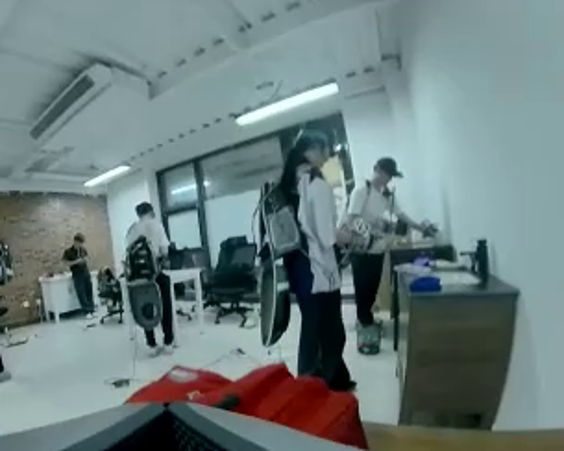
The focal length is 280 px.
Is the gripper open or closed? This cannot be determined; no gripper jaws are clearly visible.
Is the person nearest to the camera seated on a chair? No, the person is standing.
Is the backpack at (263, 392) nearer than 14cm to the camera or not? No.
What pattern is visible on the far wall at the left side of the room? A brick pattern.
